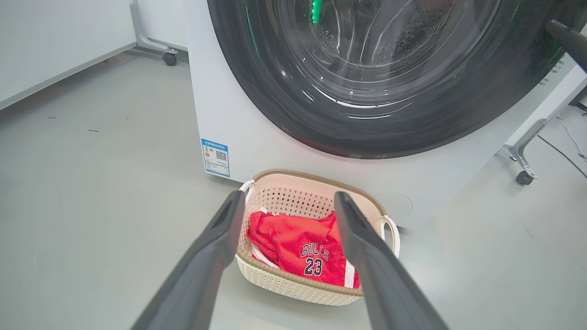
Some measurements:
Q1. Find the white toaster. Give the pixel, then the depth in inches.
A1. I can't spot any white toaster.

Q2. depth of the basket
Measure in inches. A rough figure will do.
A2. about 13 inches

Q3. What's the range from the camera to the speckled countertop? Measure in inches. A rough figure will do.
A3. There isn't a speckled countertop in this view.

Q4. need distance the surface at (440, 266) to the surface at (184, 142)
Measure in inches. A rough figure will do.
A4. about 28 inches

Q5. which is deeper the surface at (242, 112) or the caster at (523, 176)
A5. the caster at (523, 176)

Q6. Give me the range from the camera to the surface at (80, 274). Measure in inches. A rough figure will do.
A6. about 13 inches

